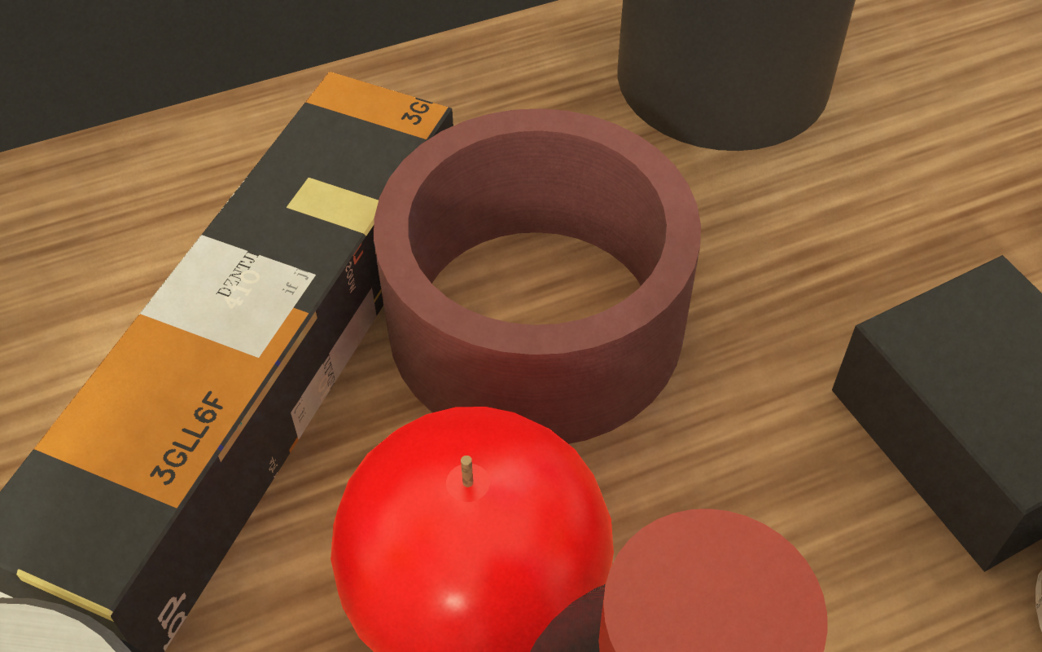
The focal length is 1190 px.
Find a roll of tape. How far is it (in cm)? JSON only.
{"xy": [540, 194], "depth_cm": 39.6}
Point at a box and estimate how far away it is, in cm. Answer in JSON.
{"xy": [960, 403], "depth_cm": 32.7}
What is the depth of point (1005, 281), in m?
0.353
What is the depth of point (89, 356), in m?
0.381
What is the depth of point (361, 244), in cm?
35.8
